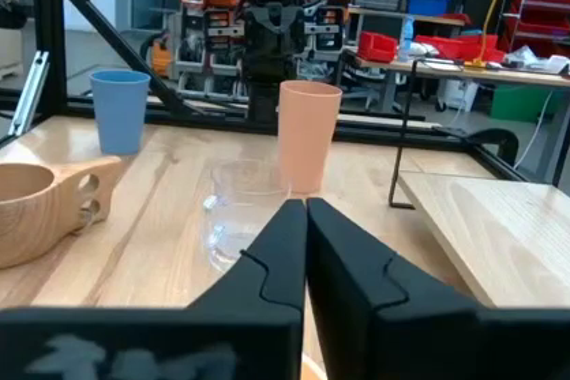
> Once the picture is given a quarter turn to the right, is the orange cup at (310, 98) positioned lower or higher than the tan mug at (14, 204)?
Lower.
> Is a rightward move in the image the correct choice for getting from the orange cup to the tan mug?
No.
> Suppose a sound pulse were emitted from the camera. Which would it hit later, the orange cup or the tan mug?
The orange cup.
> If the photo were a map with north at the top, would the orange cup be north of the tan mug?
Yes.
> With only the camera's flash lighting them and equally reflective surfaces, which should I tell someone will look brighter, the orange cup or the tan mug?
The tan mug.
